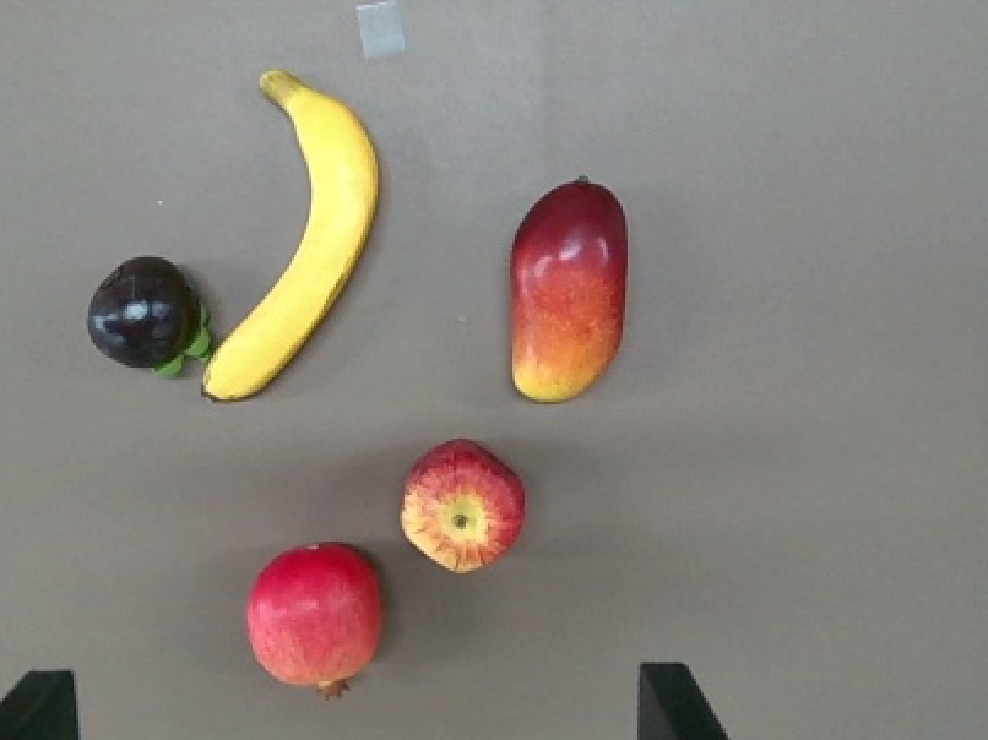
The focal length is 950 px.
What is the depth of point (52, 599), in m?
0.587
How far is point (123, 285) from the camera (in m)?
0.511
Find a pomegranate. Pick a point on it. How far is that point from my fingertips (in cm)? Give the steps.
Where the fingertips would meet: at (364, 688), depth ≈ 16.4 cm
Pomegranate: at (317, 613), depth ≈ 51.6 cm
Forward = object depth - fingertip depth = 51.6 - 16.4 = 35.2 cm
Right of the fingertips ≈ -4.8 cm
Down from the fingertips ≈ 9.2 cm
Total distance = sqrt(forward^2 + right^2 + down^2) = sqrt(35.2^2 + (-4.8)^2 + 9.2^2) = 36.7 cm
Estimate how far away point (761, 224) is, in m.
0.544
